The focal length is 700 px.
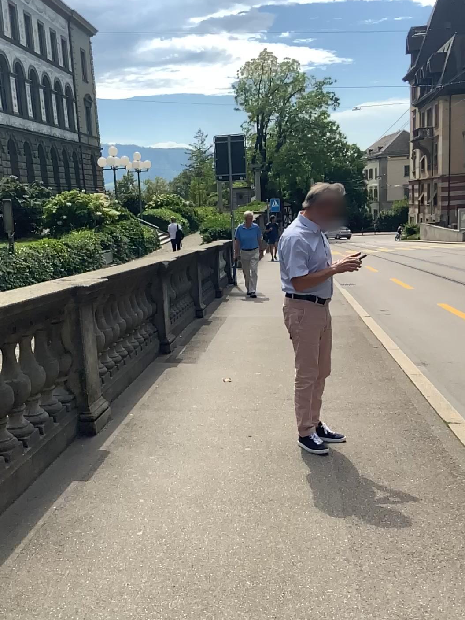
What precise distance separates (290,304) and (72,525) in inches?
74.9

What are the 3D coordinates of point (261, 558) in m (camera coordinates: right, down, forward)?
(0.12, 1.07, 2.99)

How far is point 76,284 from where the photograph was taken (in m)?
4.63

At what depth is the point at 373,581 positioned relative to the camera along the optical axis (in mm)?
2799

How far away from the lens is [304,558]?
299 centimetres

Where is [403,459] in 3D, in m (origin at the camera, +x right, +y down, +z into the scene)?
(1.01, 0.89, 4.19)

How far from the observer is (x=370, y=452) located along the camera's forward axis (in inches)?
170

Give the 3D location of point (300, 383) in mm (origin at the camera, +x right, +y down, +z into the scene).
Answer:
(435, 470, 4492)

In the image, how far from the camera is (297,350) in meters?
4.43

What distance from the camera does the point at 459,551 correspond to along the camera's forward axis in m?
3.05

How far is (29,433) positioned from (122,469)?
58cm

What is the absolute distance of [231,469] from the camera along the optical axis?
4.02 metres

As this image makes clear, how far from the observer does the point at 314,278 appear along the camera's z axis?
4324 mm

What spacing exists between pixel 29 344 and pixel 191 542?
1650 millimetres

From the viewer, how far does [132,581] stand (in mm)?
2771
